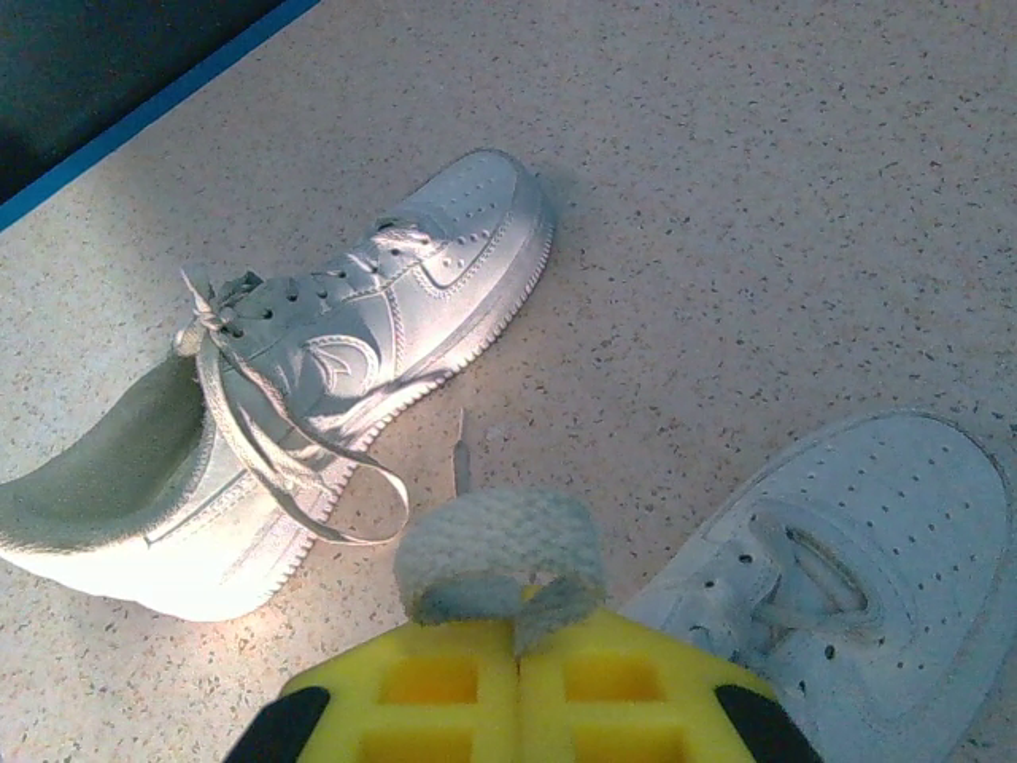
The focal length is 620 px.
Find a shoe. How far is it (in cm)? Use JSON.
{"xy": [196, 496], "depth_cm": 23.4}
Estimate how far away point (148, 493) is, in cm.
25.0
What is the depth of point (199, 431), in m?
0.264
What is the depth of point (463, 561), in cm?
6.7
